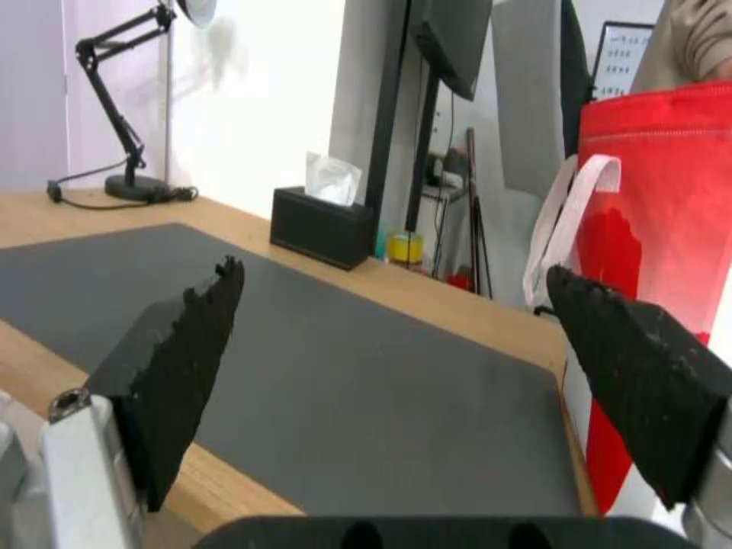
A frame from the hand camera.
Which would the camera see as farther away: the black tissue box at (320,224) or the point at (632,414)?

The black tissue box at (320,224).

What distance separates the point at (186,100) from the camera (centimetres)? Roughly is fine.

111 cm.

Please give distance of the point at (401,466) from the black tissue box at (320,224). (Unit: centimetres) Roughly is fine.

51 cm.

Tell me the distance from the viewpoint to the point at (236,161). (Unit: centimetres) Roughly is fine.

106 cm.

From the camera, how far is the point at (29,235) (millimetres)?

619 mm.

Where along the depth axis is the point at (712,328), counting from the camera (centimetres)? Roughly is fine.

25 cm.

